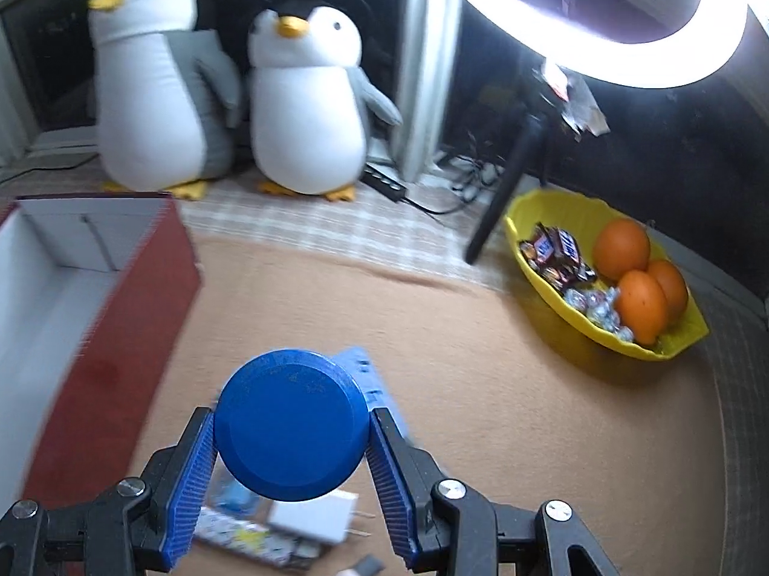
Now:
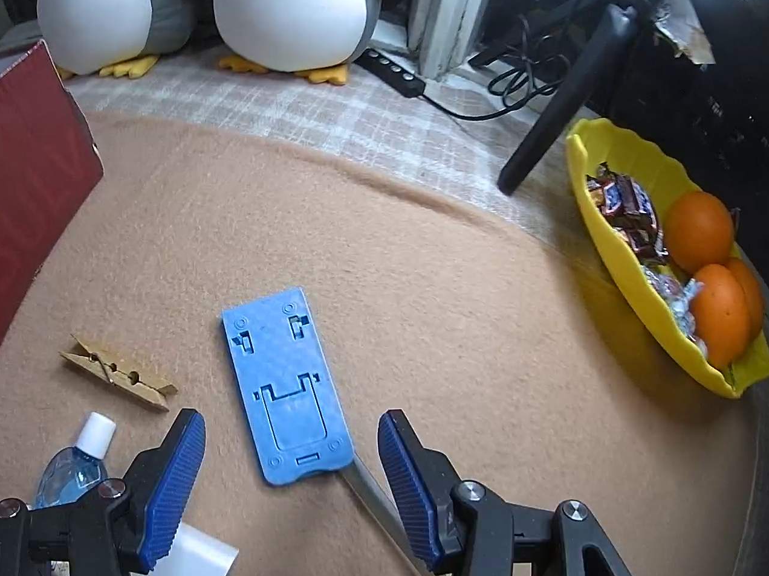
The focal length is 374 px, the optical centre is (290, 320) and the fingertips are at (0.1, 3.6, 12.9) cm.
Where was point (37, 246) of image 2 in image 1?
[172, 336]
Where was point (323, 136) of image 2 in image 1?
[348, 245]
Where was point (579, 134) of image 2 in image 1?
[511, 214]
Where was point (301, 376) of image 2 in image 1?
[372, 392]
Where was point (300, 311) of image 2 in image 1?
[363, 358]
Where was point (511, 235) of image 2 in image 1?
[476, 292]
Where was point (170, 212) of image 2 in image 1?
[262, 307]
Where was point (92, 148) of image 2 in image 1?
[197, 266]
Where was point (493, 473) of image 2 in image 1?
[485, 433]
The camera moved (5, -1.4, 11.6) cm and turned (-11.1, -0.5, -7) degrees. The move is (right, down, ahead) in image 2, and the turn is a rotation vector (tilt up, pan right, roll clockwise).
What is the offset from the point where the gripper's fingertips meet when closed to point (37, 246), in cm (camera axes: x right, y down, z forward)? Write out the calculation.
Same point in image 1: (172, 336)
Lens distortion: too large to triangulate
Depth by eye ≈ 16.8 cm
Right of the camera ≈ -13.8 cm
Down from the camera ≈ -4.1 cm
Offset = (right, down, depth) - fingertips = (-13.8, -4.1, 16.8) - (0.1, 3.6, 12.9) = (-13.9, -7.7, 3.9) cm
Is that point where the fingertips would close? no
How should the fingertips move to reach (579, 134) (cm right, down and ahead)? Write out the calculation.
Same point in image 1: (511, 214)
Lens distortion: too large to triangulate
Depth by eye ≈ 17.0 cm
Right of the camera ≈ 19.3 cm
Down from the camera ≈ -12.5 cm
Offset = (right, down, depth) - fingertips = (19.3, -12.5, 17.0) - (0.1, 3.6, 12.9) = (19.2, -16.1, 4.1) cm
Is that point where the fingertips would close? no
